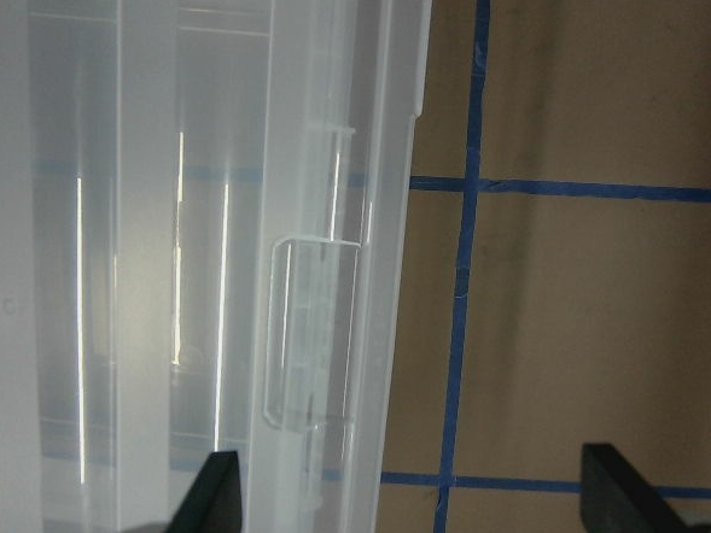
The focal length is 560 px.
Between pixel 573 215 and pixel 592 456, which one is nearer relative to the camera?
pixel 592 456

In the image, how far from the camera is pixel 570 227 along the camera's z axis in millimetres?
409

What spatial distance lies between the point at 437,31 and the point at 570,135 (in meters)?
0.119

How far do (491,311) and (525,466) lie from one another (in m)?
0.135

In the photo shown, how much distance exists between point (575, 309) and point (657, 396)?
3.94 inches

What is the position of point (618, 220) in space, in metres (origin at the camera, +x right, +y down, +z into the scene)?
(0.193, -0.034, 0.407)

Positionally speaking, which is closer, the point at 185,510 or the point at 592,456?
the point at 185,510

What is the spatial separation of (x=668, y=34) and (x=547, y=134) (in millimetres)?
103

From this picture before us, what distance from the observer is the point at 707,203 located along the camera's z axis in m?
0.402

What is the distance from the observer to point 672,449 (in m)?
0.447

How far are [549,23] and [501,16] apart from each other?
0.110 feet

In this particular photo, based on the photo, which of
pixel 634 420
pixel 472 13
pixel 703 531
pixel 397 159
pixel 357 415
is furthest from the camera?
pixel 634 420

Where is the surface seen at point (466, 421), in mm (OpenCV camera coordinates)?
(89, 124, 447)

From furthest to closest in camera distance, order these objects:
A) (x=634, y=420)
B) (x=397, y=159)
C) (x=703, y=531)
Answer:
(x=634, y=420), (x=397, y=159), (x=703, y=531)

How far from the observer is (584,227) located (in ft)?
1.342

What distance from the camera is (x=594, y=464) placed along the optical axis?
13.6 centimetres

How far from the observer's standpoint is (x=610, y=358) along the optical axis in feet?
1.417

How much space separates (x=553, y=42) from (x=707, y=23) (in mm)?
106

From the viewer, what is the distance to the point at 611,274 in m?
0.417

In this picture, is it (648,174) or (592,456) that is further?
(648,174)

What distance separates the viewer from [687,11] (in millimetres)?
373

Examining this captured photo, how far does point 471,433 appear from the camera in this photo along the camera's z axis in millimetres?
449

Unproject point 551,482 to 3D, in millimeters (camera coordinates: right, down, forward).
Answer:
(160, 177, 457)
